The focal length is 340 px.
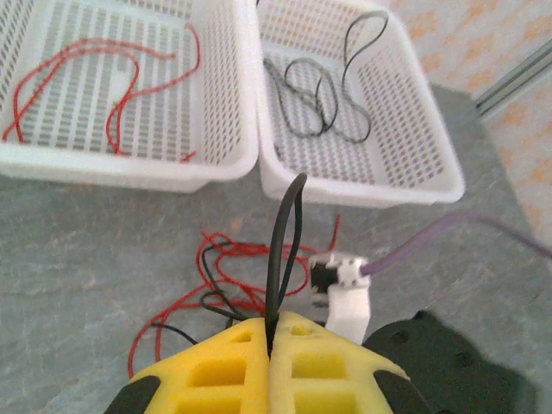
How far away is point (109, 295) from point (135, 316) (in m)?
0.031

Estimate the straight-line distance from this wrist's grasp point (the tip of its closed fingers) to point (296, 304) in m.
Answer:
0.294

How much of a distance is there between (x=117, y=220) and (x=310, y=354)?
1.051ft

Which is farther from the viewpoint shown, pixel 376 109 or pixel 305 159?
pixel 376 109

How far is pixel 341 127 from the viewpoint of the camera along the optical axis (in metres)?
0.524

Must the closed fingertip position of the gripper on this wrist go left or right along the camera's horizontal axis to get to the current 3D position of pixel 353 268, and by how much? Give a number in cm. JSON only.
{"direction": "right", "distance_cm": 5.5}

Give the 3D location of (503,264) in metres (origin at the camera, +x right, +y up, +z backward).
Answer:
(0.371, -0.091, -0.539)

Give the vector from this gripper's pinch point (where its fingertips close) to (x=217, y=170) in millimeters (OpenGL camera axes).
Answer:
(-47, 67, -197)

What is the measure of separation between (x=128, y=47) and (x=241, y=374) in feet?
1.554

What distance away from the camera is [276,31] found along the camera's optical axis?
1.730 feet

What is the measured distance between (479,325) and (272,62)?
0.488 metres

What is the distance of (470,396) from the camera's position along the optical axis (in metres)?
0.133

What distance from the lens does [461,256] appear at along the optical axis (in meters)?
0.510

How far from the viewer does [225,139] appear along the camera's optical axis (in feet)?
1.167

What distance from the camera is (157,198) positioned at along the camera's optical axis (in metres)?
0.370

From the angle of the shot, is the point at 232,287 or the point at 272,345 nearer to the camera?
the point at 272,345

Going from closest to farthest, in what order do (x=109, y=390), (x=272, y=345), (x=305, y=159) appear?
(x=272, y=345)
(x=109, y=390)
(x=305, y=159)

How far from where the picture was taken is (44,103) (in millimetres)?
361

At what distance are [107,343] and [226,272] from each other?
0.128 metres

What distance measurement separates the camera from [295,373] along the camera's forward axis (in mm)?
65

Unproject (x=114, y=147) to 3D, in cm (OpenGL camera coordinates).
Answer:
(-17.0, 6.4, -36.3)

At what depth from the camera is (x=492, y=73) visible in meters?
0.697

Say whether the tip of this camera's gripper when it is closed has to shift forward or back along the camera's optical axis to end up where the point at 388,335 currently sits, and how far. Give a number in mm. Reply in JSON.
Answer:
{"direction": "forward", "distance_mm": 72}

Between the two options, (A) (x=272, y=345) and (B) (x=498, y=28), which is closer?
(A) (x=272, y=345)

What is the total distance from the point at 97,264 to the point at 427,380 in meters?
0.293

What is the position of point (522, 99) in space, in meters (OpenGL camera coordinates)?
(0.521, 0.225, -0.700)

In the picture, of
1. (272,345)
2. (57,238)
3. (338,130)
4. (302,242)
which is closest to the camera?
(272,345)
